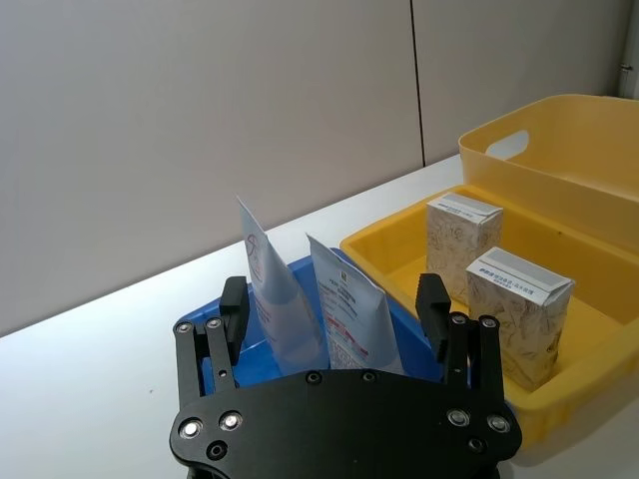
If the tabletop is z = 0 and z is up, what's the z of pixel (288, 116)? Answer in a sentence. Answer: Pixel (288, 116) is 15.7 centimeters above the tabletop.
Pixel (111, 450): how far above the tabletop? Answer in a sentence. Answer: Pixel (111, 450) is 0.0 centimeters above the tabletop.
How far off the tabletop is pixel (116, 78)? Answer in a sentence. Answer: Relative to the tabletop, the height of pixel (116, 78) is 25.0 centimeters.
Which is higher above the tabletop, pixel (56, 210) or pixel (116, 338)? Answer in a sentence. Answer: The one that's higher is pixel (56, 210).
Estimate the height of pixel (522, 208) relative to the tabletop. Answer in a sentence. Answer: Pixel (522, 208) is 8.5 centimeters above the tabletop.
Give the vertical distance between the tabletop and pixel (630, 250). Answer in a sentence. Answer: Relative to the tabletop, the height of pixel (630, 250) is 8.7 centimeters.
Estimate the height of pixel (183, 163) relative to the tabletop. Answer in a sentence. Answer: Relative to the tabletop, the height of pixel (183, 163) is 13.5 centimeters.
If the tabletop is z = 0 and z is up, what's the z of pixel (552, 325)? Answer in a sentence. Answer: Relative to the tabletop, the height of pixel (552, 325) is 9.5 centimeters.
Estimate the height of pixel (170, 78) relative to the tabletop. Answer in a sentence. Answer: Pixel (170, 78) is 23.7 centimeters above the tabletop.
